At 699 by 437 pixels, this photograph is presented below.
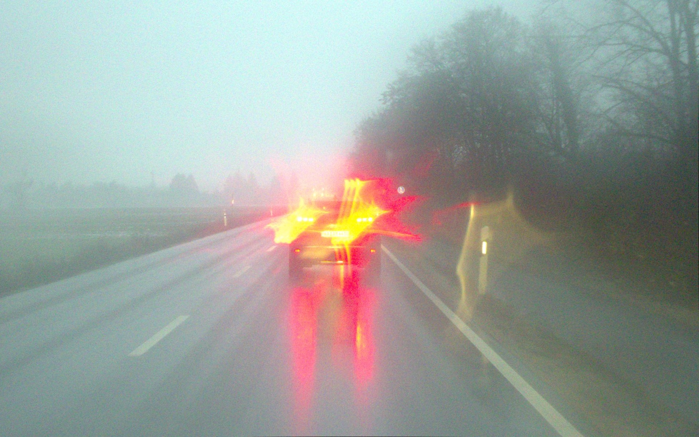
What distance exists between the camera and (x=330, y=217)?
74.1 ft

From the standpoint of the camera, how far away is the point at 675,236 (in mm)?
23734

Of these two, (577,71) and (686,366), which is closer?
(686,366)

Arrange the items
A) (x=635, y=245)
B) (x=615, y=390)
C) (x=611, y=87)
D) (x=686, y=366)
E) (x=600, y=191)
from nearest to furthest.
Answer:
(x=615, y=390) → (x=686, y=366) → (x=635, y=245) → (x=600, y=191) → (x=611, y=87)

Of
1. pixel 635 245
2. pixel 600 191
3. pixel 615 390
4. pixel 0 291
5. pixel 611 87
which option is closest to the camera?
pixel 615 390

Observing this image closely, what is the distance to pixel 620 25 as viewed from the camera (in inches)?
1492

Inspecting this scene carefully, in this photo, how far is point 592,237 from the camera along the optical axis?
30669 mm

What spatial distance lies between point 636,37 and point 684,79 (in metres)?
15.4

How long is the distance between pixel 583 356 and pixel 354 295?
9.43 m

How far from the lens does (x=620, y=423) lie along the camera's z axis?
8865mm

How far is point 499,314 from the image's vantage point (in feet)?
57.2

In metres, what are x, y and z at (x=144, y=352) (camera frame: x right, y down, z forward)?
(-1.98, 1.34, 12.17)

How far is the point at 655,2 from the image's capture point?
34717 mm

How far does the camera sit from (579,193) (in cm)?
3596

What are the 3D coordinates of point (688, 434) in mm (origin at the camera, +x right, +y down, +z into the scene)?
(2394, 1537, 8745)

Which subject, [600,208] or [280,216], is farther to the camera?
[600,208]

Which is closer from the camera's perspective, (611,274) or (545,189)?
(611,274)

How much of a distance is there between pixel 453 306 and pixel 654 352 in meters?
4.12

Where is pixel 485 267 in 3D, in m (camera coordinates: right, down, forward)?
(2.18, 0.84, 19.63)

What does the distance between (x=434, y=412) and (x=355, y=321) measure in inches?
541

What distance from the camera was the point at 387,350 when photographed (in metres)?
22.6

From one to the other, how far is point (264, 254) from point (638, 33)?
20095mm

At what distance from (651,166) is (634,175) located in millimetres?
2715
